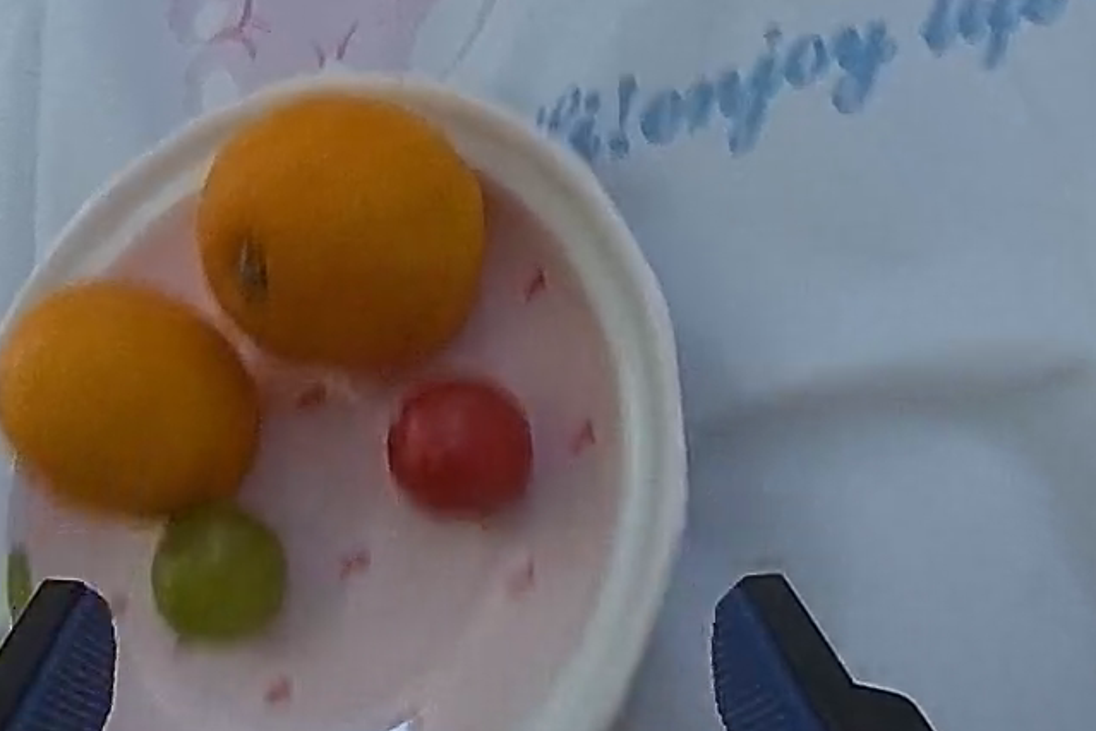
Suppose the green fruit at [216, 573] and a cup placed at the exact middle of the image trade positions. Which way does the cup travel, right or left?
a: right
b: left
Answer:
b
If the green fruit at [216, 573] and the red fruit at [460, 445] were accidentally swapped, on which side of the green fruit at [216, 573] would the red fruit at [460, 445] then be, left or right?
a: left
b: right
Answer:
a
